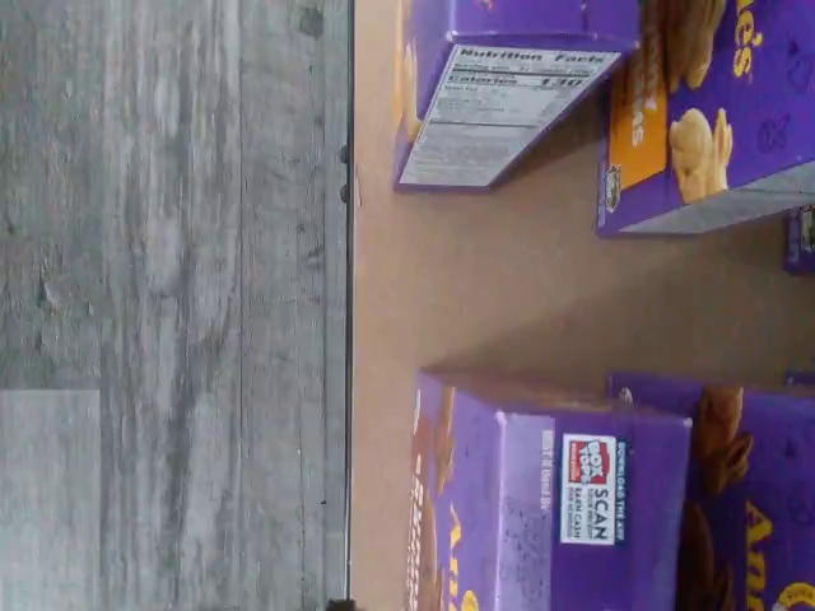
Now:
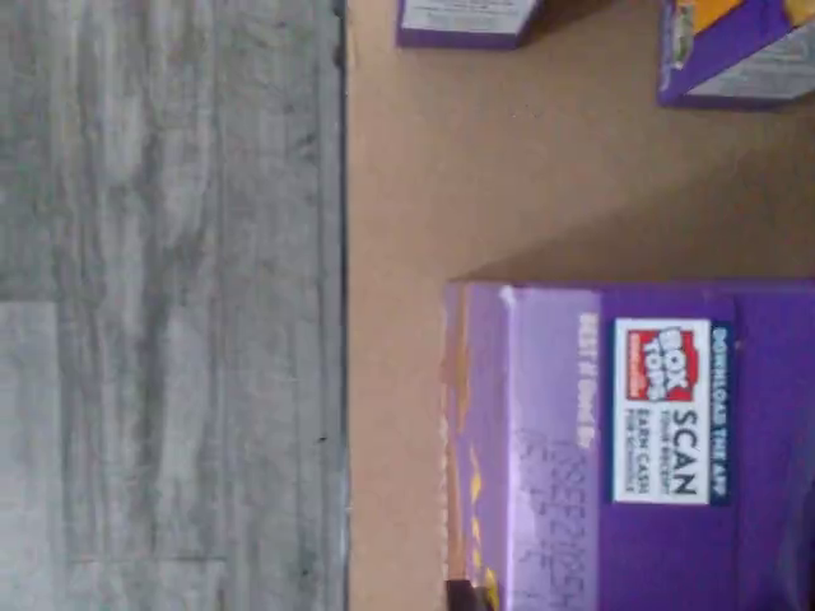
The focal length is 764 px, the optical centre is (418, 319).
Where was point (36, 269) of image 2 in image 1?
[85, 360]
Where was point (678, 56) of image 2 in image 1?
[610, 202]
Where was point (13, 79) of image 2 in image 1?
[71, 204]
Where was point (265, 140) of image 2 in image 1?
[280, 254]
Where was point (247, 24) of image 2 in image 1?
[267, 161]
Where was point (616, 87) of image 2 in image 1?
[563, 222]
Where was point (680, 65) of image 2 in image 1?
[612, 210]
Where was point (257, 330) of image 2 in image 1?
[270, 410]
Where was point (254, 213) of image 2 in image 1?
[269, 313]
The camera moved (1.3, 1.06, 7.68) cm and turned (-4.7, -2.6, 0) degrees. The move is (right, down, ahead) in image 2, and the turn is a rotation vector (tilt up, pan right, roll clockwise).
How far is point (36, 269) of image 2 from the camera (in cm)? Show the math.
Same point in image 1: (85, 360)
Lens distortion: small
With the camera's turn undone = (85, 360) rotated by (4.7, 2.6, 0) degrees = (126, 297)
Disparity in x = 126 − 36 = 90 px
Pixels from centre = 126 − 418 = -292 px
Depth = (focal length × move right − pixels from centre × move ahead) ÷ disparity = (764 × 1.3 − (-292) × 7.68) ÷ 90 = (993.2 − (-2242.56)) ÷ 90 = 3235.76 ÷ 90 = 36.0 cm
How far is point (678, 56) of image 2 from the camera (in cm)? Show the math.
Same point in image 1: (610, 202)
Lens distortion: small
With the camera's turn undone = (610, 202) rotated by (4.7, 2.6, 0) degrees = (651, 135)
Disparity in y = 135 − 56 = 79 px
Pixels from centre = 135 − 319 = -184 px
Depth = (focal length × move down − pixels from centre × move ahead) ÷ disparity = (764 × 1.06 − (-184) × 7.68) ÷ 79 = (809.84 − (-1413.12)) ÷ 79 = 2222.96 ÷ 79 = 28.1 cm
